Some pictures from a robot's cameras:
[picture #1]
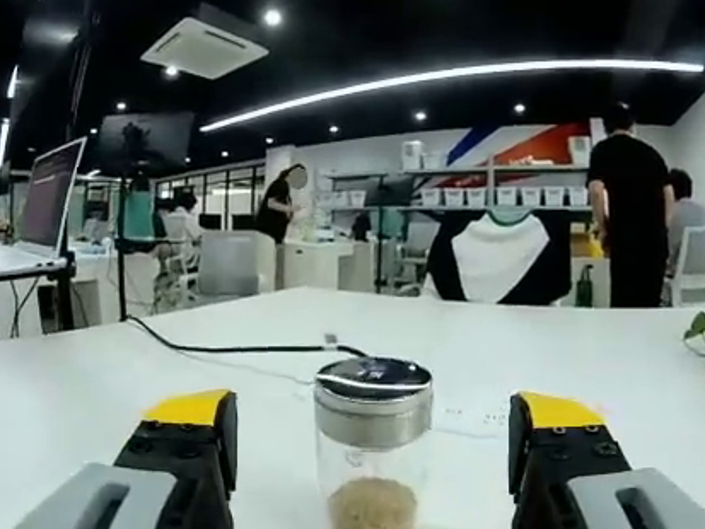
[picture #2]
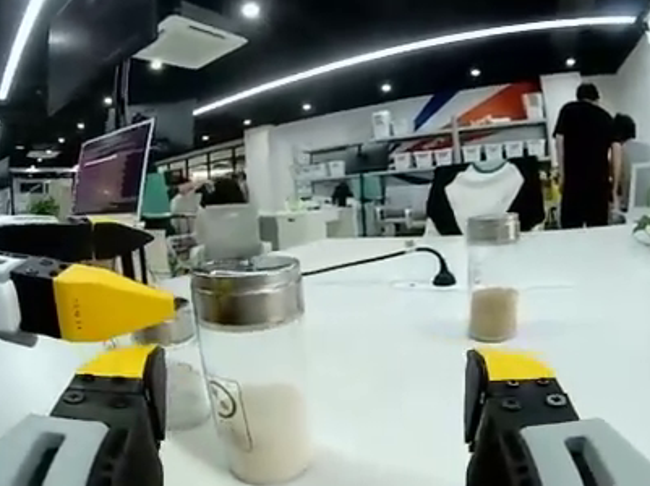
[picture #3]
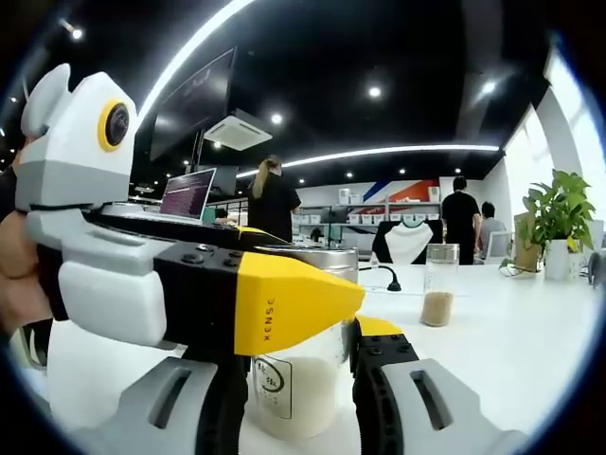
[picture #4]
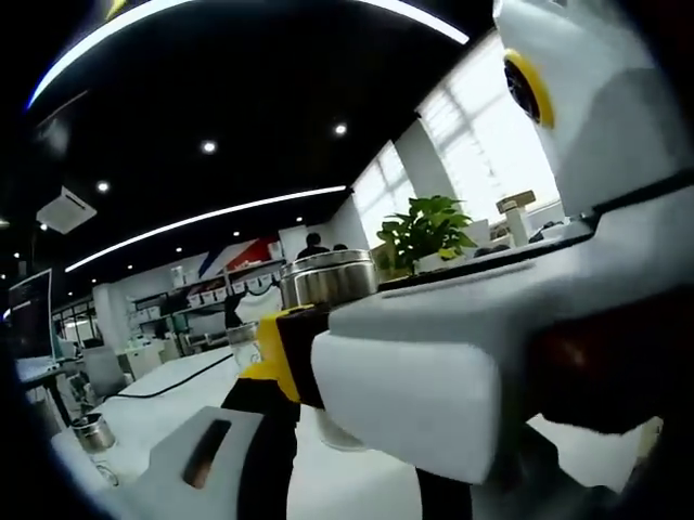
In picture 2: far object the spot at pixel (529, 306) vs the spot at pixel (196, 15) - The spot at pixel (196, 15)
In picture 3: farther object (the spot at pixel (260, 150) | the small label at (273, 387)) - The spot at pixel (260, 150)
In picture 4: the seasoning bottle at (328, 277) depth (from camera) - 0.08 meters
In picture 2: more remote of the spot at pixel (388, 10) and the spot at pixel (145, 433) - The spot at pixel (388, 10)
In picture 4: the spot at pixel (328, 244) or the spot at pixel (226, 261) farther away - The spot at pixel (328, 244)
